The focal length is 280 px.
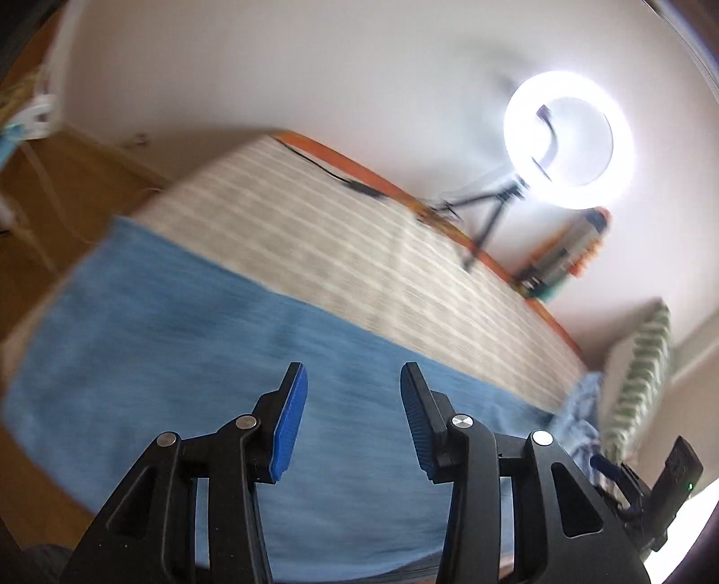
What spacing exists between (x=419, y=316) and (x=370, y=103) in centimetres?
38.6

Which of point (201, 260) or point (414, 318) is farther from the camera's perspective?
point (414, 318)

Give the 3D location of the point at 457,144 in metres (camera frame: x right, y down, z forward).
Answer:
(0.186, -0.287, 0.436)

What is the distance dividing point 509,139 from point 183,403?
523 millimetres

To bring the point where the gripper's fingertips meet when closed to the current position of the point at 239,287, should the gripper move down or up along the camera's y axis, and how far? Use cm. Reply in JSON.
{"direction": "up", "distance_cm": 4.4}

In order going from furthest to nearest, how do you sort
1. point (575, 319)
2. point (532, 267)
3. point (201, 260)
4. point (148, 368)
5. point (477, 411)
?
point (575, 319), point (532, 267), point (477, 411), point (201, 260), point (148, 368)

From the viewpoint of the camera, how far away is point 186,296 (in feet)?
0.642

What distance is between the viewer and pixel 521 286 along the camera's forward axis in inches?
22.58

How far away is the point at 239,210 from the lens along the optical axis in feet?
0.894

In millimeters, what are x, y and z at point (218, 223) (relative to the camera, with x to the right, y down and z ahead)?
(-139, -76, 248)

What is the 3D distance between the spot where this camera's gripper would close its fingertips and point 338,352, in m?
0.115

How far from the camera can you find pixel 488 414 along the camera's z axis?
0.936ft

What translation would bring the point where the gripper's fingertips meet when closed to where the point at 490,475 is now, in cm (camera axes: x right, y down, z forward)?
(3.3, 0.9, -7.8)

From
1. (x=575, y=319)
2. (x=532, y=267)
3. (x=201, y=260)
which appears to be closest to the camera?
(x=201, y=260)

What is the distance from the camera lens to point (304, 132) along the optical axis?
0.468 meters

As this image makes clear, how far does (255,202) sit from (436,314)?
0.262 m

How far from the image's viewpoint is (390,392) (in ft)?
0.811

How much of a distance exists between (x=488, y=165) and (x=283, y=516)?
59.1 centimetres

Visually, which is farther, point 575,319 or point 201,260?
point 575,319

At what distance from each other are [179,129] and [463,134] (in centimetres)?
63.1

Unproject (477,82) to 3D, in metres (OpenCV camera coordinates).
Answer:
(0.209, -0.377, 0.342)

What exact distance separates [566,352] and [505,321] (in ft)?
1.255

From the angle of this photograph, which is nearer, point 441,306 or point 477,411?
point 477,411

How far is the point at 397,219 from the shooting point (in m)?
0.445

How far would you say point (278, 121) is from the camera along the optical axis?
455 millimetres

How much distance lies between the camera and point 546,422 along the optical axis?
355 millimetres

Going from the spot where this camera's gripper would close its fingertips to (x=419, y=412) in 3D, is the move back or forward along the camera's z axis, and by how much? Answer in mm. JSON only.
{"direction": "back", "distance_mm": 43}
